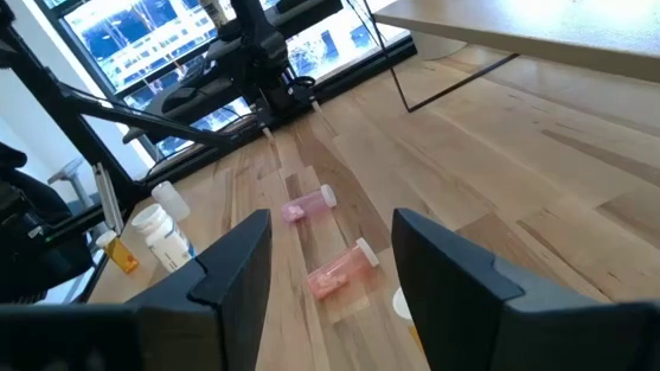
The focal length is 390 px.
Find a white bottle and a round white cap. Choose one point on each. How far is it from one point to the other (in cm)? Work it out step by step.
White bottle: pixel (155, 226), depth ≈ 44.2 cm
Round white cap: pixel (108, 236), depth ≈ 52.1 cm
Offset across the image ≈ 9.9 cm
Depth offset = 52.1 - 44.2 = 7.9 cm
Distance = √(offset across the image² + depth offset²) = √(9.9² + 7.9²) = 12.7 cm
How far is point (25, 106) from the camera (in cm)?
217.4
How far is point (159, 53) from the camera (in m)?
2.45
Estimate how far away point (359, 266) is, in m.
0.34
